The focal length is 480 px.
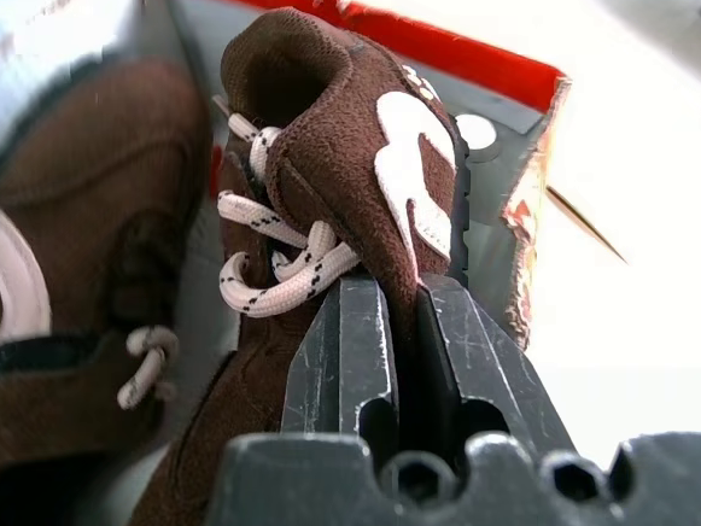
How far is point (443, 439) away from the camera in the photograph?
63 millimetres

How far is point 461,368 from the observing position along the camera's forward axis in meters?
0.063

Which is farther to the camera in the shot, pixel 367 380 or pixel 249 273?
pixel 249 273

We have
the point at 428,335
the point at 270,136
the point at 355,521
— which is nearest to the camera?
the point at 355,521

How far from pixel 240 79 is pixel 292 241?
45mm

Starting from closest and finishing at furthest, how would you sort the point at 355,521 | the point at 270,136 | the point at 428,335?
the point at 355,521, the point at 428,335, the point at 270,136

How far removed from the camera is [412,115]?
0.107 metres

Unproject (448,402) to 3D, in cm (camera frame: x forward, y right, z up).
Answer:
(6.1, 1.3, -1.8)

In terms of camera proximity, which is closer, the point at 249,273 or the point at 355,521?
the point at 355,521

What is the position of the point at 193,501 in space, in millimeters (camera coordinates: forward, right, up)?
(91, -30, -46)

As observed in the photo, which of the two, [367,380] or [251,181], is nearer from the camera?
[367,380]

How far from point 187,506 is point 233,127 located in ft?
0.274

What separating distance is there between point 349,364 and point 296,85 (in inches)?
3.00

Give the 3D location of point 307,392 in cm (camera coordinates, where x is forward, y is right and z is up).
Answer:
(6.2, -0.6, -1.7)

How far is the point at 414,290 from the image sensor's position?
83 millimetres

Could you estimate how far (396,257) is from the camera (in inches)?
3.25

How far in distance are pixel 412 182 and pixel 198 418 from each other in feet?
0.216

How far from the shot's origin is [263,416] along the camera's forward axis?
0.302 feet

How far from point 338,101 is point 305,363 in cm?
5.3

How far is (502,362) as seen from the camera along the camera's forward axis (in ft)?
0.211

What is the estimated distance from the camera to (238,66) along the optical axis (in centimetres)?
11.4

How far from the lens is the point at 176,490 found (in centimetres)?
9.3

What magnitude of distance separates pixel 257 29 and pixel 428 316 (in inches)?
3.11
